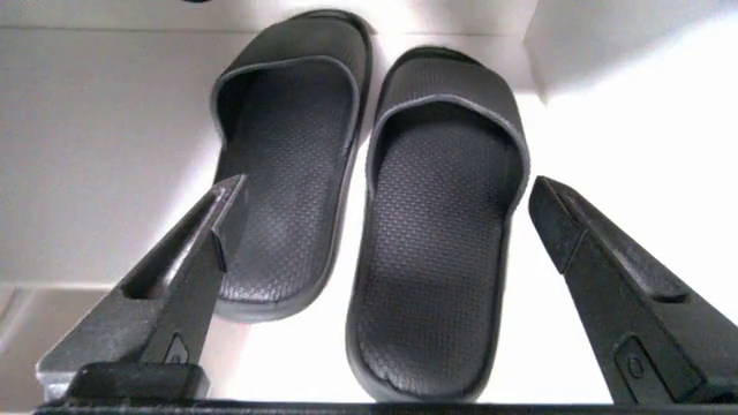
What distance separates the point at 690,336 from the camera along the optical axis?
0.071 meters

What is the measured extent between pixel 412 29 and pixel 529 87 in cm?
10.6

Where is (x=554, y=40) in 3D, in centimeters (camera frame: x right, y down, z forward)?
(12.9, -11.5, 25.8)

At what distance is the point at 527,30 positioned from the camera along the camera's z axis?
298 millimetres

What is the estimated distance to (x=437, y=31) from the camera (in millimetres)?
313

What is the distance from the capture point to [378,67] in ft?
0.966

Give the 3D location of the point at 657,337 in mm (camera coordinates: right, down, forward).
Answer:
(59, 26, 75)

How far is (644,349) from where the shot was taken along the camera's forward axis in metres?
0.079

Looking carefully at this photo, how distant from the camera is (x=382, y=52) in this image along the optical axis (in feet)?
0.994

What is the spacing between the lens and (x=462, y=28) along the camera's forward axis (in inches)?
12.17

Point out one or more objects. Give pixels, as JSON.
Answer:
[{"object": "black slippers", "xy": [438, 265]}]

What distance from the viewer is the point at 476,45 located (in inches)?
12.13
